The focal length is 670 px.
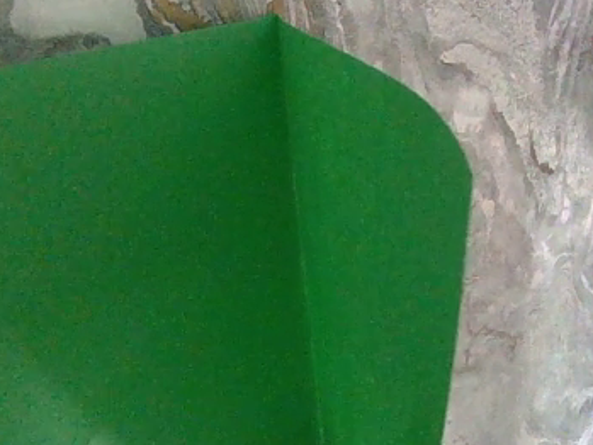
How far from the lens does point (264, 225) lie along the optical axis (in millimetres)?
134

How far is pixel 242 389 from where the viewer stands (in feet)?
0.46

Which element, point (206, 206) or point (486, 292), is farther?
point (486, 292)

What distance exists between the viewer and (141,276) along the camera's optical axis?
117mm

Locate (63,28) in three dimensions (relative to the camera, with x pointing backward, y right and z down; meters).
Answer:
(-0.103, -0.033, -0.028)

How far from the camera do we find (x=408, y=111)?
7.6cm

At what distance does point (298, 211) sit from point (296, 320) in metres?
0.03

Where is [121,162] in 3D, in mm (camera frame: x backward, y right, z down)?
(-110, -27, -9)

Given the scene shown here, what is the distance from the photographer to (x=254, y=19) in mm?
124

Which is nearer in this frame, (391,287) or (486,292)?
(391,287)

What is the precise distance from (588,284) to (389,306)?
324 millimetres

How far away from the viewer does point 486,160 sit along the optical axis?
0.733 ft

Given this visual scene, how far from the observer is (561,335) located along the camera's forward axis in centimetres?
34.8

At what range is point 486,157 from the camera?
22.3 cm

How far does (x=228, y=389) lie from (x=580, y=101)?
225 mm

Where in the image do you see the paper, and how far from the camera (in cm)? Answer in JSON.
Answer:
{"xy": [101, 323], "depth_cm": 11.3}

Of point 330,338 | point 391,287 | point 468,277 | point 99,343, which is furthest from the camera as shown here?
point 468,277

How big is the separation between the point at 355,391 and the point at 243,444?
0.04 meters
